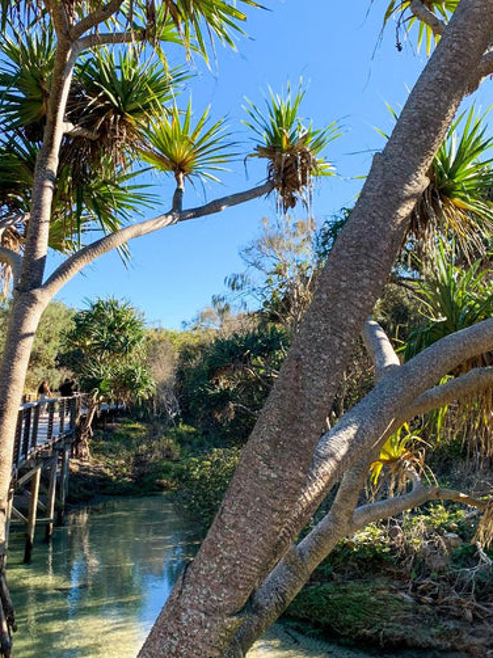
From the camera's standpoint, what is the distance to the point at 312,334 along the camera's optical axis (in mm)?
1796

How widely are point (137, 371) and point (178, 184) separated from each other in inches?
598

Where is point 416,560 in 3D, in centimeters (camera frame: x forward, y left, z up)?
(859, -231, -316)

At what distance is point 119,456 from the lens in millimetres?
19969

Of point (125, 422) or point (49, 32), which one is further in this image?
point (125, 422)

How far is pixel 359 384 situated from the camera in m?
13.4

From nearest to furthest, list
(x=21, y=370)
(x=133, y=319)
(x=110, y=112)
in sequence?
(x=21, y=370) < (x=110, y=112) < (x=133, y=319)

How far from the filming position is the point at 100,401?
20154 mm

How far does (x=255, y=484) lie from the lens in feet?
5.44

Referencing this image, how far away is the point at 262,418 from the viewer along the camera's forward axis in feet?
5.63

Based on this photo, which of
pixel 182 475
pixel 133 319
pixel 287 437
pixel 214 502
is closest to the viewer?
pixel 287 437

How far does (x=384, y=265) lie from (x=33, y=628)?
25.5 ft

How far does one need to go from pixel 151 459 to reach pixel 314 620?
477 inches

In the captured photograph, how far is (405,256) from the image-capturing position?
521cm

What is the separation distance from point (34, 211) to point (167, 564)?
790cm

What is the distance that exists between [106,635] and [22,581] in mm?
2755

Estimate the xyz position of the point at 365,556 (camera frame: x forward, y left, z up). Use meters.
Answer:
(8.84, -1.67, -3.21)

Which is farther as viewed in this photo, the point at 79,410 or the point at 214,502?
the point at 79,410

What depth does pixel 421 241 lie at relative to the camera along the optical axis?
12.7ft

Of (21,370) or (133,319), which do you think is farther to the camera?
(133,319)

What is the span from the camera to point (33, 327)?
483 centimetres

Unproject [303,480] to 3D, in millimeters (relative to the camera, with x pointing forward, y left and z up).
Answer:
(1664, -151, -403)

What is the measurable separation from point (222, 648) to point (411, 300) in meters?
12.1
